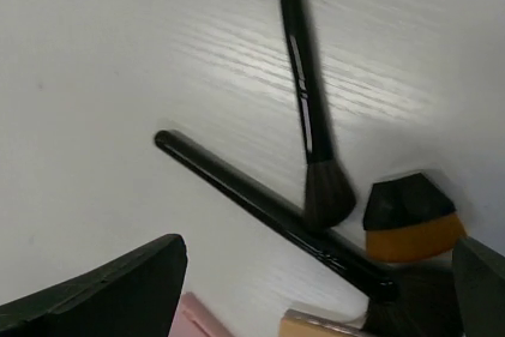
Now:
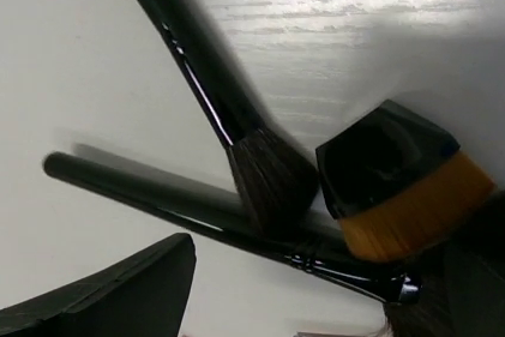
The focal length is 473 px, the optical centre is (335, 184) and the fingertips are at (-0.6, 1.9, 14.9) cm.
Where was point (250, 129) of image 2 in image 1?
[328, 158]
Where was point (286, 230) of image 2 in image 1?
[323, 232]
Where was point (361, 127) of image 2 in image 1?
[404, 181]
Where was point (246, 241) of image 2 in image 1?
[291, 233]
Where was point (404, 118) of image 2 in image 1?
[428, 186]
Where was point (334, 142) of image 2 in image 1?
[383, 184]
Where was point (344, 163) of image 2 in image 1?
[388, 198]
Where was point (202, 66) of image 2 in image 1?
[314, 107]
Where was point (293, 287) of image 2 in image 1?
[304, 274]
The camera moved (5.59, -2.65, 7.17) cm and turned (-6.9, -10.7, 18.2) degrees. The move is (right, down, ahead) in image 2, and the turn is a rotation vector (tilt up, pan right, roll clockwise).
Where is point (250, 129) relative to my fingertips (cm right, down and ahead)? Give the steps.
In image 1: (328, 158)
Lens distortion: small
Corrected for the turn = (328, 158) rotated by (6.9, 10.7, -18.2) degrees = (399, 90)
Disparity in x = 399 - 250 = 149 px
Pixels from centre = 399 - 335 = 64 px
Depth = (focal length * move right - pixels from centre * move ahead) / disparity = (473 * 5.59 - 64 * 7.17) / 149 = (2644.07 - 458.88) / 149 = 2185.19 / 149 = 14.7 cm
Right of the camera = (x - centre x) * depth / focal length = (250 - 335) * 14.7 / 473 = -2.6 cm
Down from the camera = (y - centre y) * depth / focal length = (129 - 184) * 14.7 / 473 = -1.7 cm
Offset = (right, down, depth) - fingertips = (-2.6, -1.7, 14.7) - (-0.6, 1.9, 14.9) = (-2.0, -3.6, -0.2) cm
Between the fingers? no
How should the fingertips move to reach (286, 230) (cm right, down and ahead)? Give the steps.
In image 1: (323, 232)
Lens distortion: small
Corrected for the turn = (323, 232) rotated by (6.9, 10.7, -18.2) degrees = (417, 163)
Disparity in x = 417 - 286 = 131 px
Pixels from centre = 417 - 335 = 82 px
Depth = (focal length * move right - pixels from centre * move ahead) / disparity = (473 * 5.59 - 82 * 7.17) / 131 = (2644.07 - 587.94) / 131 = 2056.13 / 131 = 15.7 cm
Right of the camera = (x - centre x) * depth / focal length = (286 - 335) * 15.7 / 473 = -1.6 cm
Down from the camera = (y - centre y) * depth / focal length = (230 - 184) * 15.7 / 473 = 1.5 cm
Offset = (right, down, depth) - fingertips = (-1.6, 1.5, 15.7) - (-0.6, 1.9, 14.9) = (-1.0, -0.4, 0.8) cm
Between the fingers? maybe
